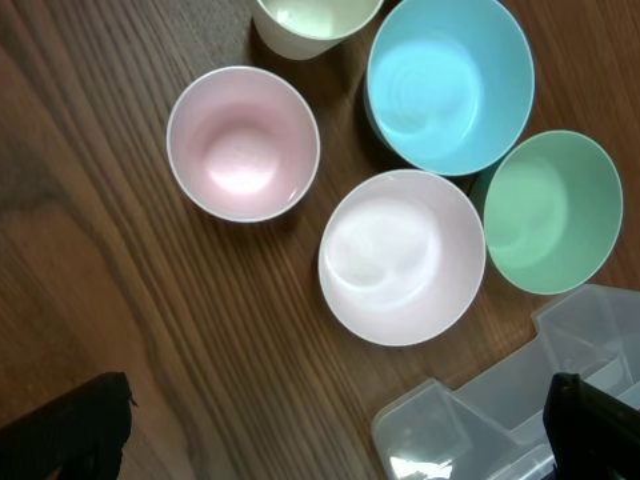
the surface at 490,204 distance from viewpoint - 13 inches.
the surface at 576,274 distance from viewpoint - 13 inches.
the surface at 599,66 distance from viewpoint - 14 inches.
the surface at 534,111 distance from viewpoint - 13 inches.
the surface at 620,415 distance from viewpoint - 3 inches.
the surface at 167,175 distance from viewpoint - 12 inches.
